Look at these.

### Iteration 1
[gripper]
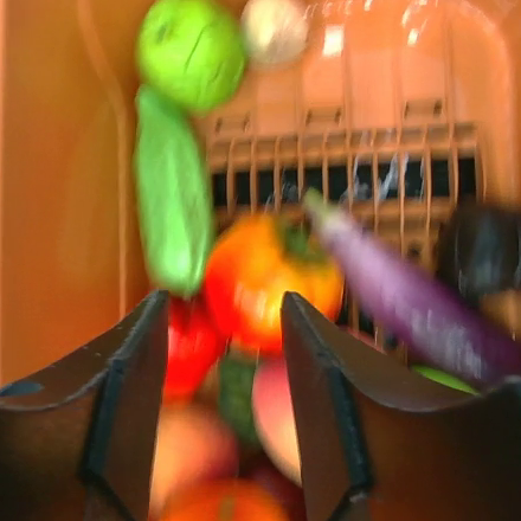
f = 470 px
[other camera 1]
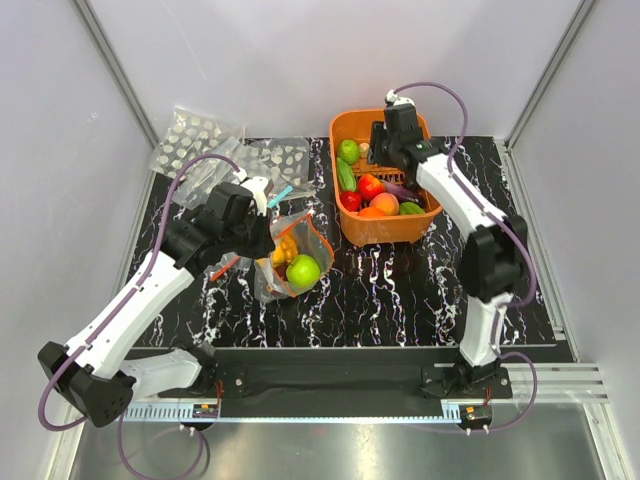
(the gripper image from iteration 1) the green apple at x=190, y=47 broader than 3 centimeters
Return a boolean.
True

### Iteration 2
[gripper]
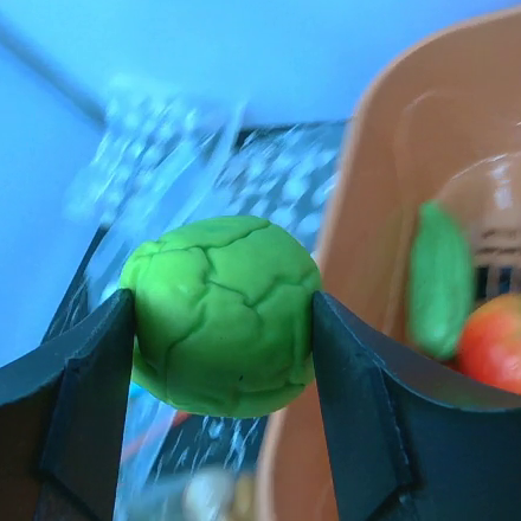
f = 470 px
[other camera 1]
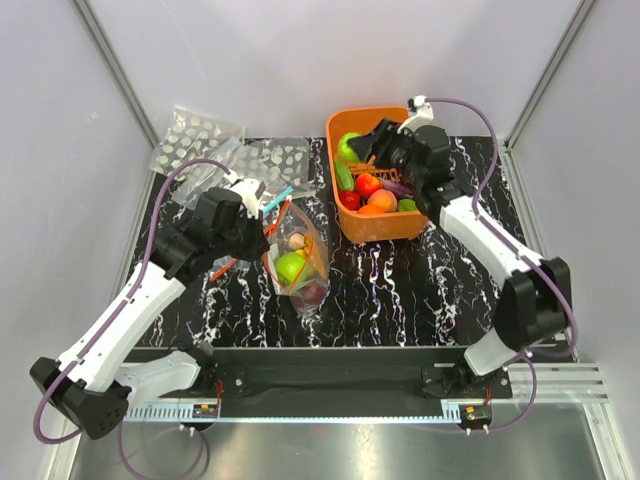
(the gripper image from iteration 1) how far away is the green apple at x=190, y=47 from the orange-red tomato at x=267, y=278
Approximately 13.9 centimeters.
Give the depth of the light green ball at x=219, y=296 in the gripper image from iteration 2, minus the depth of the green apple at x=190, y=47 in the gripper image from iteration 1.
-14.1 centimeters.
